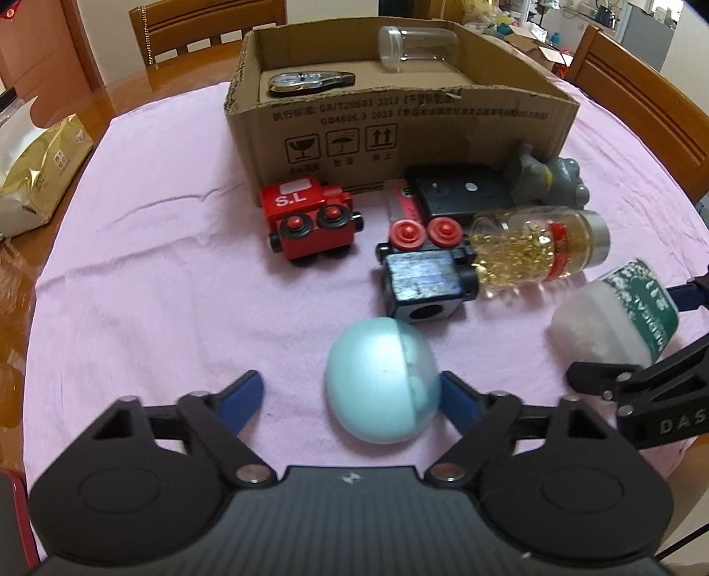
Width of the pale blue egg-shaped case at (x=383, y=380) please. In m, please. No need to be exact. About 0.05 meters
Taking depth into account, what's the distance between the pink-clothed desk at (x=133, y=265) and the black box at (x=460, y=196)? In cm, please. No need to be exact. About 22 centimeters
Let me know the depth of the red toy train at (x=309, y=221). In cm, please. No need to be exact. About 17 centimeters
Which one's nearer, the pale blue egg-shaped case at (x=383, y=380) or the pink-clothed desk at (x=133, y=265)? The pale blue egg-shaped case
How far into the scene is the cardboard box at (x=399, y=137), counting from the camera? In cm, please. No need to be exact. About 19 centimeters
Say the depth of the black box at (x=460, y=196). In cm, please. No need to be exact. About 19 centimeters
